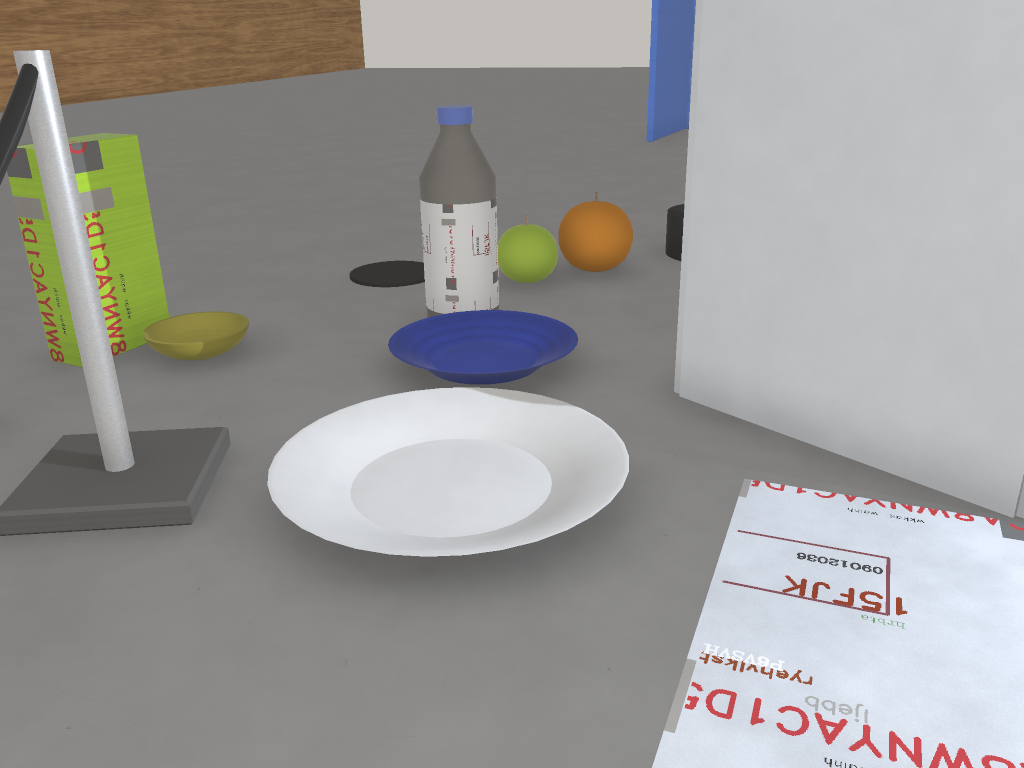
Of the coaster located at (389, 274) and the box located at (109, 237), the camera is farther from the coaster.
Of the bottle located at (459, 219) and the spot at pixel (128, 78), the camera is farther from the spot at pixel (128, 78).
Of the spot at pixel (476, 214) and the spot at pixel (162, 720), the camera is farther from the spot at pixel (476, 214).
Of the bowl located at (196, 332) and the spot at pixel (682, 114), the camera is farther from the spot at pixel (682, 114).
